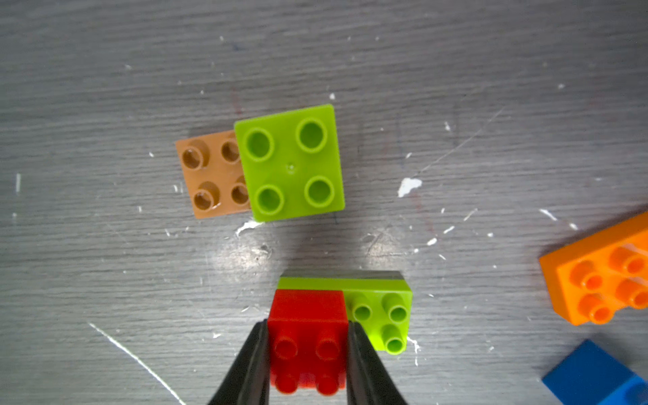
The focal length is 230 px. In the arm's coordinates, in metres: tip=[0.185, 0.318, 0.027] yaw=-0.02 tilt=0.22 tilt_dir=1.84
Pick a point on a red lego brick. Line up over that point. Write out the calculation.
Red lego brick: at (308, 316)
Spot straight below the gripper: (317, 333)
Gap right in the picture ≈ -0.003 m
Gap up in the picture ≈ 0.012 m
Picture right, in the arm's axes = (cos(yaw), sin(yaw)) = (cos(-0.02), sin(-0.02)) = (1.000, -0.020)
Picture up, in the arm's axes = (-sin(yaw), cos(yaw)) = (0.020, 1.000)
Move = gap right × picture right + gap up × picture up = -0.003 × (1.000, -0.020) + 0.012 × (0.020, 1.000) = (-0.003, 0.012) m
Target = tip + move = (0.185, 0.318) + (-0.003, 0.012) = (0.182, 0.330) m
Length of the move = √((-0.003)² + 0.012²) = 0.012 m
Lined up to begin with (within 0.02 m)? 0.012 < 0.02, so yes
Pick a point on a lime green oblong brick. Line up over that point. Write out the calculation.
Lime green oblong brick: at (380, 308)
Spot straight below the gripper: (317, 333)
Gap right in the picture ≈ 0.028 m
Gap up in the picture ≈ 0.005 m
Picture right, in the arm's axes = (cos(yaw), sin(yaw)) = (cos(-0.02), sin(-0.02)) = (1.000, -0.020)
Picture up, in the arm's axes = (-sin(yaw), cos(yaw)) = (0.020, 1.000)
Move = gap right × picture right + gap up × picture up = 0.028 × (1.000, -0.020) + 0.005 × (0.020, 1.000) = (0.028, 0.004) m
Target = tip + move = (0.185, 0.318) + (0.028, 0.004) = (0.213, 0.322) m
Length of the move = √(0.028² + 0.004²) = 0.028 m
Lined up to begin with (within 0.02 m)? 0.028 ≥ 0.02, so no
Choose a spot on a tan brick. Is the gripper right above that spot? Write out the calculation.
Tan brick: at (210, 176)
Spot straight below the gripper: (317, 333)
Gap right in the picture ≈ -0.043 m
Gap up in the picture ≈ 0.059 m
Picture right, in the arm's axes = (cos(yaw), sin(yaw)) = (cos(-0.02), sin(-0.02)) = (1.000, -0.020)
Picture up, in the arm's axes = (-sin(yaw), cos(yaw)) = (0.020, 1.000)
Move = gap right × picture right + gap up × picture up = -0.043 × (1.000, -0.020) + 0.059 × (0.020, 1.000) = (-0.042, 0.060) m
Target = tip + move = (0.185, 0.318) + (-0.042, 0.060) = (0.143, 0.378) m
Length of the move = √((-0.042)² + 0.060²) = 0.073 m
Lined up (within 0.02 m)? 0.073 ≥ 0.02, so no
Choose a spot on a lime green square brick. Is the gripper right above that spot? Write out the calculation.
Lime green square brick: at (289, 163)
Spot straight below the gripper: (317, 333)
Gap right in the picture ≈ -0.008 m
Gap up in the picture ≈ 0.066 m
Picture right, in the arm's axes = (cos(yaw), sin(yaw)) = (cos(-0.02), sin(-0.02)) = (1.000, -0.020)
Picture up, in the arm's axes = (-sin(yaw), cos(yaw)) = (0.020, 1.000)
Move = gap right × picture right + gap up × picture up = -0.008 × (1.000, -0.020) + 0.066 × (0.020, 1.000) = (-0.007, 0.066) m
Target = tip + move = (0.185, 0.318) + (-0.007, 0.066) = (0.178, 0.384) m
Length of the move = √((-0.007)² + 0.066²) = 0.066 m
Lined up (within 0.02 m)? 0.066 ≥ 0.02, so no
